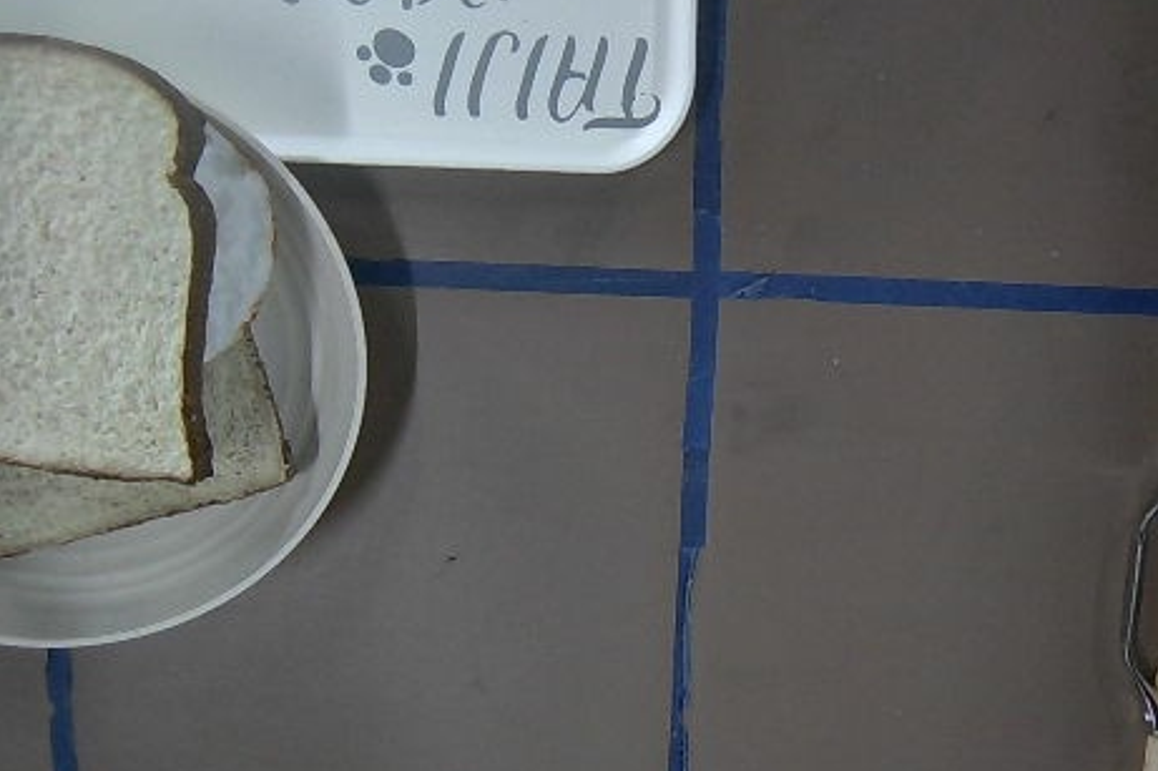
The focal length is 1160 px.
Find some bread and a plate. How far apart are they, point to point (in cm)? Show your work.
Bread: at (64, 217), depth ≈ 32.9 cm
Plate: at (149, 578), depth ≈ 43.3 cm
Offset in the image plane ≈ 11.9 cm
Depth offset = 43.3 − 32.9 = 10.4 cm
Total distance = √(offset in the image plane² + depth offset²) = √(11.9² + 10.4²) = 15.8 cm
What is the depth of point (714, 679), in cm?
46.6
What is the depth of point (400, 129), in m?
0.418
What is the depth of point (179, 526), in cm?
43.2
